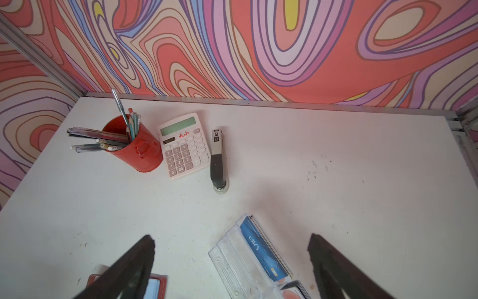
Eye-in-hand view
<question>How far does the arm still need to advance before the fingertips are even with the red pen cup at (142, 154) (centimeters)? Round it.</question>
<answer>28</answer>
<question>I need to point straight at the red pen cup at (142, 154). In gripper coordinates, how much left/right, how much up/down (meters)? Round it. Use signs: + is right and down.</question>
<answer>-0.20, 0.10</answer>
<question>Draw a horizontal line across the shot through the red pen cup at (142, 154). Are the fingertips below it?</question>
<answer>yes</answer>
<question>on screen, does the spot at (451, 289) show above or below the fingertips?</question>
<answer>below</answer>
